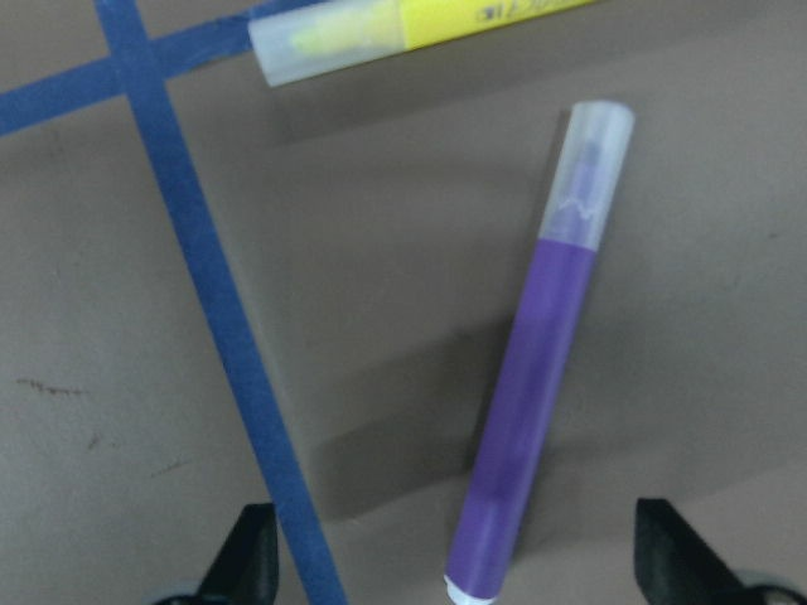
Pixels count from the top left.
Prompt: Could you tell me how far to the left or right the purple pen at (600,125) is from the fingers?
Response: Right by 3.7 cm

